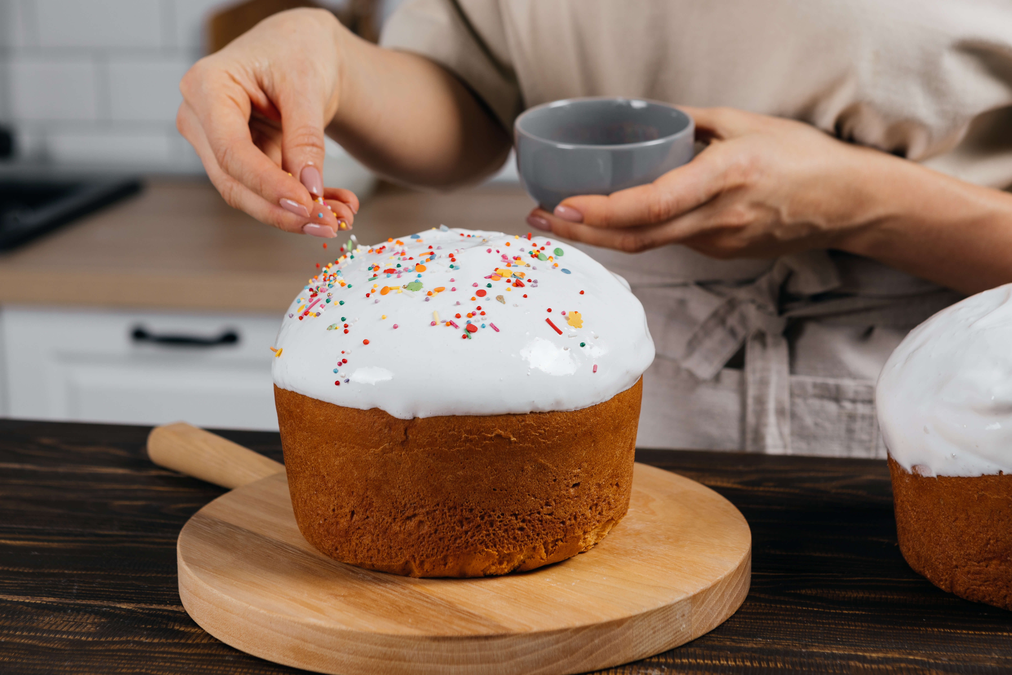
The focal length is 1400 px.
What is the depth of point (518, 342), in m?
0.562
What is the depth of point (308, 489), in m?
0.601
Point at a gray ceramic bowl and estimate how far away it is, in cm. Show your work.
Position in the image: (598, 146)
Edges: (517, 158), (693, 132)
Size in pixels = sqrt((693 - 517)^2 + (158 - 132)^2) = 178 px
Real size ≈ 8.5 cm
Depth = focal length * real size / size in pixels = 1400 * 8.5 / 178 = 66.9 cm
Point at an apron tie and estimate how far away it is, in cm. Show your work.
Position in the image: (759, 343)
Edges: (745, 448), (779, 258)
Size in pixels = sqrt((779 - 745)^2 + (448 - 258)^2) = 193 px
Real size ≈ 11.1 cm
Depth = focal length * real size / size in pixels = 1400 * 11.1 / 193 = 80.5 cm
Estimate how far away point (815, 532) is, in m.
0.636
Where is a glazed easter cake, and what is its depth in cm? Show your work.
Position in the image: (458, 404)
Edges: (282, 443), (653, 355)
Size in pixels = sqrt((653 - 282)^2 + (443 - 355)^2) = 381 px
Real size ≈ 15.7 cm
Depth = focal length * real size / size in pixels = 1400 * 15.7 / 381 = 57.7 cm
